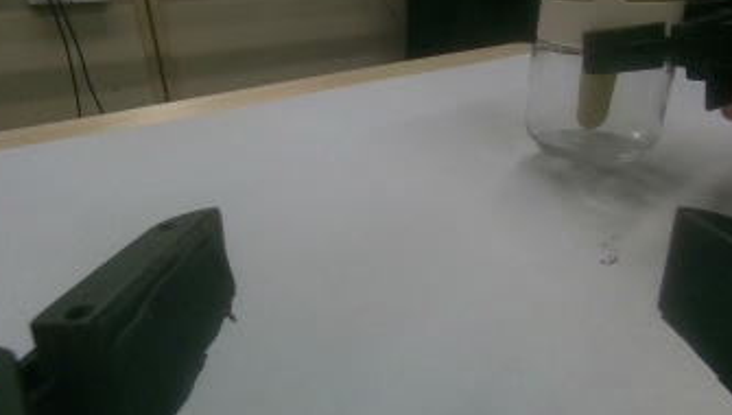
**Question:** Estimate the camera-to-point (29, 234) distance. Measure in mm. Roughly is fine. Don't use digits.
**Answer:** two hundred sixty-six millimetres

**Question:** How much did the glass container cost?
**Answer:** Can't tell from the photo.

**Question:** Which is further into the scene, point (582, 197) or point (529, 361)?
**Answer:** point (582, 197)

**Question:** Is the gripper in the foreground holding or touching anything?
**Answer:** No, the foreground gripper's jaws are open with nothing between them.

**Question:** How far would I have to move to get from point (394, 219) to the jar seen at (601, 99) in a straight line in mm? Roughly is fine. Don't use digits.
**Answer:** one hundred thirty-seven millimetres

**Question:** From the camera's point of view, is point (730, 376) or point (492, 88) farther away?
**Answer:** point (492, 88)

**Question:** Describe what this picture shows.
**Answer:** Two dark gripper jaws are open over a white tabletop, with a clear glass jar with a cream-coloured top and another dark gripper-like part at the upper right.

